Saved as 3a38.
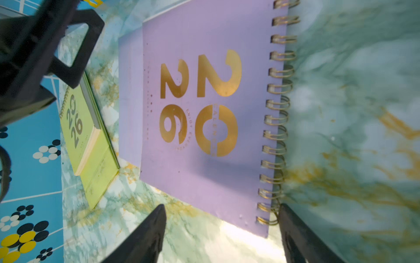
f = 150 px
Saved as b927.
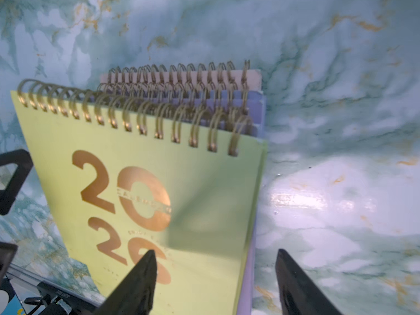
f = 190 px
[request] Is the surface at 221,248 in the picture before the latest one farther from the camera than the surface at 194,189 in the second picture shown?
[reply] yes
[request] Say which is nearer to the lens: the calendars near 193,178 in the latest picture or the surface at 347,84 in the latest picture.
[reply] the calendars near 193,178 in the latest picture
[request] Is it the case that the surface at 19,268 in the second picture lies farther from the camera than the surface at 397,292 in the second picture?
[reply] yes
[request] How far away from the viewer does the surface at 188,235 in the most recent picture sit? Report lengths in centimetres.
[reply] 9.2 centimetres
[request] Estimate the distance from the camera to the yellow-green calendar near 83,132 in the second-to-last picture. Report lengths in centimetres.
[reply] 25.9 centimetres
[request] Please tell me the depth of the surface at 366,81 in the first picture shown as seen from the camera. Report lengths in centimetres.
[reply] 7.4 centimetres
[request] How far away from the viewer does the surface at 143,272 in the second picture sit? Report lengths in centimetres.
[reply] 7.9 centimetres
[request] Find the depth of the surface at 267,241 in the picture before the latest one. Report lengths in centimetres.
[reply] 10.3 centimetres
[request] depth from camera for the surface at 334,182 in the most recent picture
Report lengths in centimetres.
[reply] 13.4 centimetres
